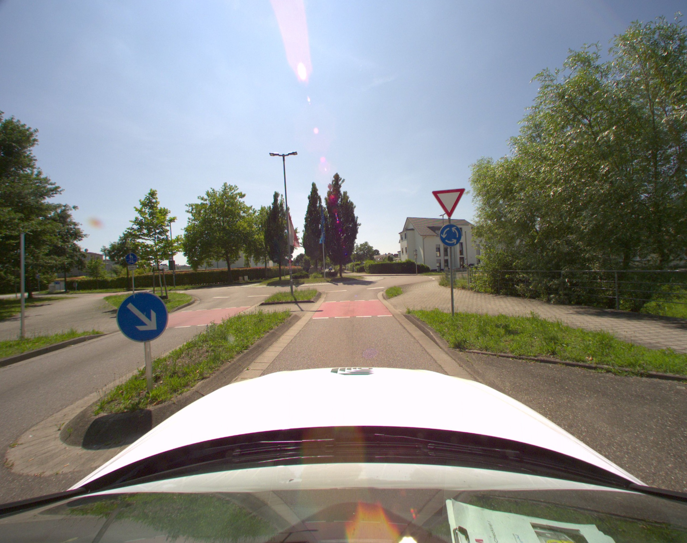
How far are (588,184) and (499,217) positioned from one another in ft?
11.3

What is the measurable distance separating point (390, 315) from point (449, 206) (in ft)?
12.4

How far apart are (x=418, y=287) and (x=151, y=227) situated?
17.9 meters

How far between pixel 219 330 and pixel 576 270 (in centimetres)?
976

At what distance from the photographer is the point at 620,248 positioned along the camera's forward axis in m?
6.65

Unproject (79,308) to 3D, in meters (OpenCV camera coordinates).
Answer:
(-16.68, 2.38, 15.96)

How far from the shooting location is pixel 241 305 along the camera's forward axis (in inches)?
519

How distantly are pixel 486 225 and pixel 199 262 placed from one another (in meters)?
40.5

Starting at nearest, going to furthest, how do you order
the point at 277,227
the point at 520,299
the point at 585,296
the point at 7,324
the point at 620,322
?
1. the point at 620,322
2. the point at 585,296
3. the point at 520,299
4. the point at 7,324
5. the point at 277,227

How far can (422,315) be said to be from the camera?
7176mm

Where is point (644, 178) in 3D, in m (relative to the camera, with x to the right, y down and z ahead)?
(6.29, -1.93, 5.46)

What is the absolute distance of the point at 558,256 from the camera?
850 cm

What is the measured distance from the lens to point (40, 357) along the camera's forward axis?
583 cm

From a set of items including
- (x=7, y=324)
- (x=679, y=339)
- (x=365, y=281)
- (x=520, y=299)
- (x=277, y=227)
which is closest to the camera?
(x=679, y=339)

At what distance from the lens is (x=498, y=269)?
437 inches

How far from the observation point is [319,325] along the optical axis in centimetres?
712

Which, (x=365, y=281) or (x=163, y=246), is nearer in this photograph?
(x=163, y=246)

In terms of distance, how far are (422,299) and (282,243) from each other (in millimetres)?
20171

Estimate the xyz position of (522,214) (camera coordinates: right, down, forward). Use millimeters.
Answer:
(5377, -1698, 7944)

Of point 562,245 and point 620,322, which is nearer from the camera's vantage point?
point 620,322

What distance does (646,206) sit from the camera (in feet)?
20.4

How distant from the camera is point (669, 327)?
4724 mm

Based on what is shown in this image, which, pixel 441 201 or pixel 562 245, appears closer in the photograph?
pixel 441 201
